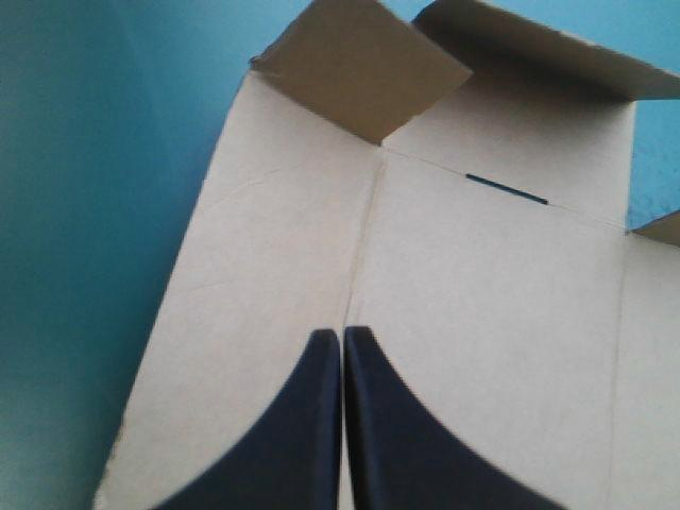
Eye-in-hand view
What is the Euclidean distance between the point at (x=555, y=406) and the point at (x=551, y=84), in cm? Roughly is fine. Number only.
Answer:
23
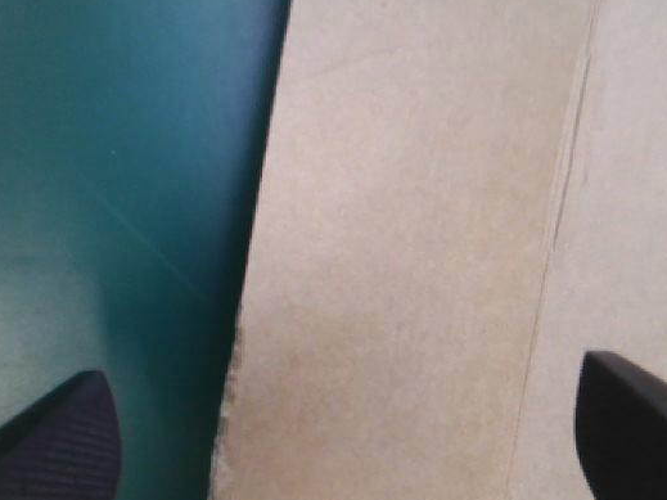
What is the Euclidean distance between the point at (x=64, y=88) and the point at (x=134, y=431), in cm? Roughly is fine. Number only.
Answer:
10
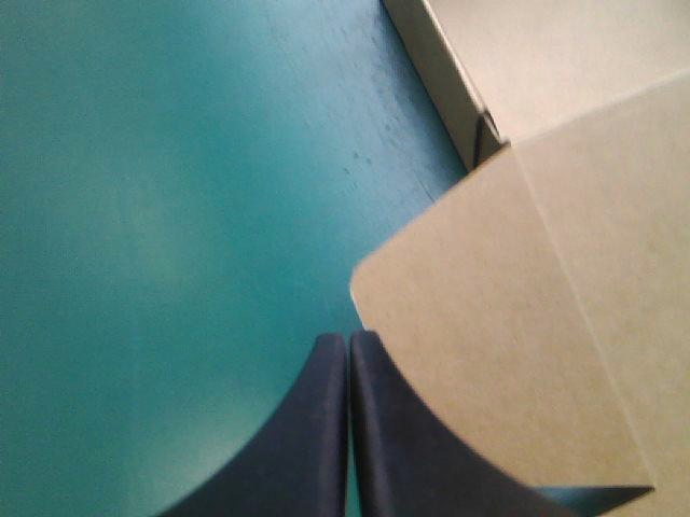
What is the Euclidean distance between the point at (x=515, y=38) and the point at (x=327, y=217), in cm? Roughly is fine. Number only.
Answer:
18
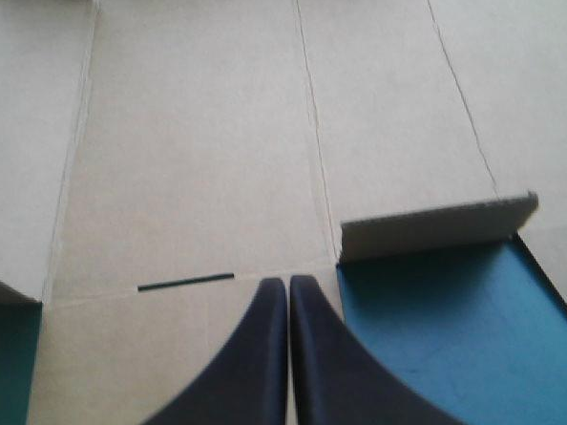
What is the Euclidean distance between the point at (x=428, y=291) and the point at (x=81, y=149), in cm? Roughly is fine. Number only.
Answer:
25
